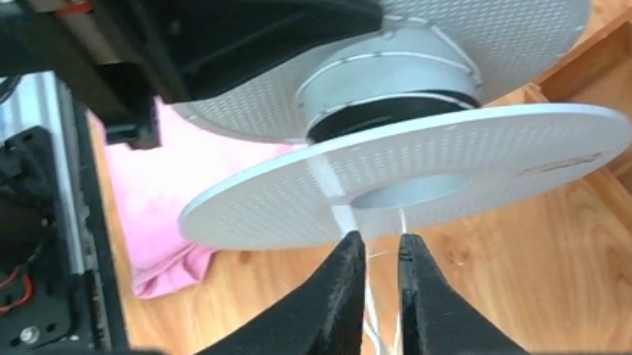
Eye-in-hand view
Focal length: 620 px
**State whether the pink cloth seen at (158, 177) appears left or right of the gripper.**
Should be left.

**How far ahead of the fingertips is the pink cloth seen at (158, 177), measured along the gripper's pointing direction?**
That'd be 24.0 centimetres.

